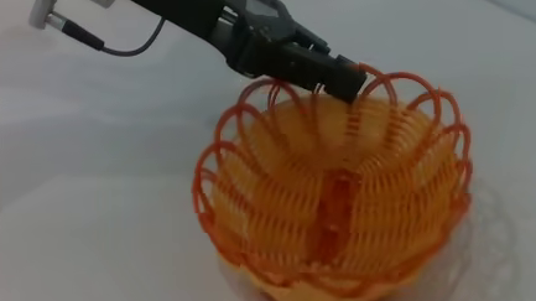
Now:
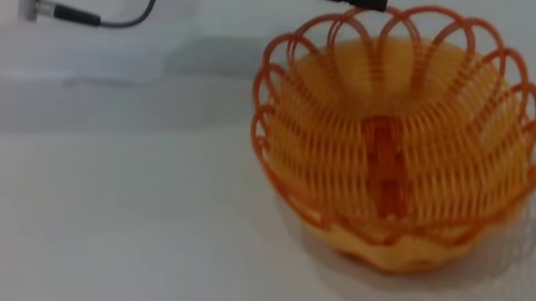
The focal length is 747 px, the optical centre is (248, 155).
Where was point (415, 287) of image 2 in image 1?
out of view
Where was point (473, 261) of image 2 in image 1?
out of view
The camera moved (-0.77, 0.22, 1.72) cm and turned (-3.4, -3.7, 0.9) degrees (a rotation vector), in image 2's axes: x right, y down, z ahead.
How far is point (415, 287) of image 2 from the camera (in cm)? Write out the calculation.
Match in image 1: out of view, so can't triangulate
Depth by eye ≈ 28.6 cm
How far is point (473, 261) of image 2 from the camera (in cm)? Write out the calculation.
Match in image 1: out of view, so can't triangulate
Depth by eye ≈ 29.4 cm
